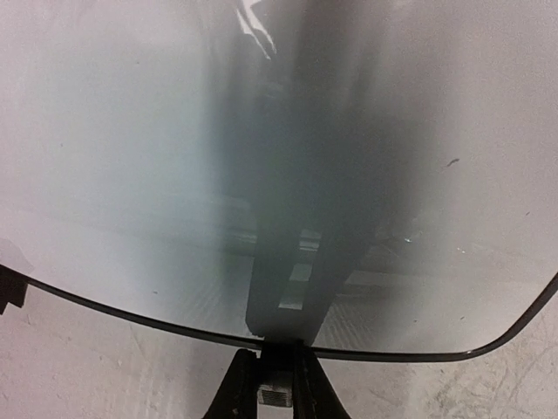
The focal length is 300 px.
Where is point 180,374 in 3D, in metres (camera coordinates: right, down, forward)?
(-0.043, 0.076, 0.121)

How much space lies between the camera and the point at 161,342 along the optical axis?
0.414ft

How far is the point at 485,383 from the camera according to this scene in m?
0.11

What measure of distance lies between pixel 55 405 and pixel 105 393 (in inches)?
1.56

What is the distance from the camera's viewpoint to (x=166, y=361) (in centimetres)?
12.3

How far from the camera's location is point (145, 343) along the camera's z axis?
12.6 centimetres

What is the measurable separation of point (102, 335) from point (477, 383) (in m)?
0.20

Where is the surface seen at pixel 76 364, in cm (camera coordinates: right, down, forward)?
(-10.3, 8.1, 12.1)

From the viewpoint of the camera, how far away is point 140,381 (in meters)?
0.12

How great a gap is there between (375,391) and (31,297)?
192mm

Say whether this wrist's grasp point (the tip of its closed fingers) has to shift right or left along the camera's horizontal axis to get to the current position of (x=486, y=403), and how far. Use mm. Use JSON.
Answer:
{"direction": "right", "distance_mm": 111}

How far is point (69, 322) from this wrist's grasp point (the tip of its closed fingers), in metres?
0.12

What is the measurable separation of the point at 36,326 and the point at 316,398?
0.16 m

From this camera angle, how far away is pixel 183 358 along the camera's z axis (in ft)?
0.41

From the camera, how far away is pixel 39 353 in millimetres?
122

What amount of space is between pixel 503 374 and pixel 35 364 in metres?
0.26

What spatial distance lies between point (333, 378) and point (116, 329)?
10.7 centimetres

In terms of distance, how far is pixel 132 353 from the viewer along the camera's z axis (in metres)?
0.12

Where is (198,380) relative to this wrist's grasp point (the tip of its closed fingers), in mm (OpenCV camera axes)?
(-36, 26, 27)

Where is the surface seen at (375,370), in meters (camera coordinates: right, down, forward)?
(0.047, 0.073, 0.119)

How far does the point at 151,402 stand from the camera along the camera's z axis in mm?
116
